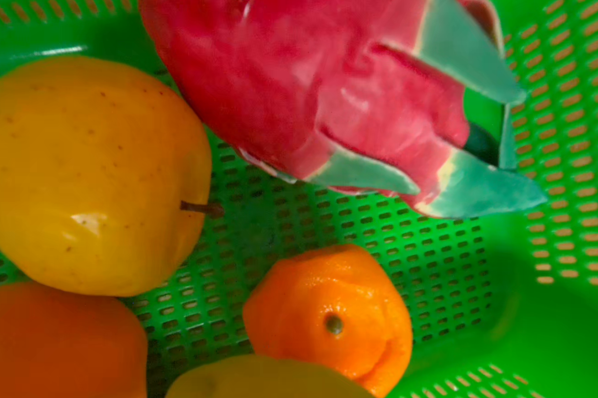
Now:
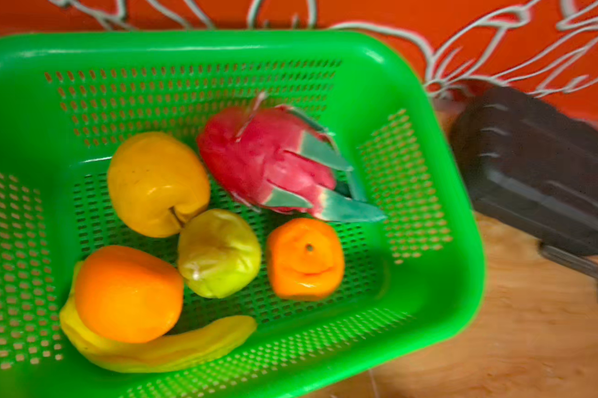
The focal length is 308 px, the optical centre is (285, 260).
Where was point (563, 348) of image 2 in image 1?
out of view
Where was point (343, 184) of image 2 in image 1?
[478, 130]
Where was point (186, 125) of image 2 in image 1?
out of view
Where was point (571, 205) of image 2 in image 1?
out of view
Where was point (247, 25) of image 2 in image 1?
out of view
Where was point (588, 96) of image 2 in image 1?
out of view
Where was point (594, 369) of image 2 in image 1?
out of view
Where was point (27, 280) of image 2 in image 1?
out of view
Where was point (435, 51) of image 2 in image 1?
out of view
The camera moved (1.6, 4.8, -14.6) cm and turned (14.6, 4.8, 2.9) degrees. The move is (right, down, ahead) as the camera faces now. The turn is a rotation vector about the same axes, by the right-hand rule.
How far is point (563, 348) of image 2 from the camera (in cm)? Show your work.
In image 1: out of view, so can't triangulate
Depth ≈ 38.5 cm
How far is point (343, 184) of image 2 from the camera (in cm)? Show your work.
In image 1: (478, 130)
Lens distortion: small, but non-square pixels can throw off triangulation
Depth ≈ 30.3 cm
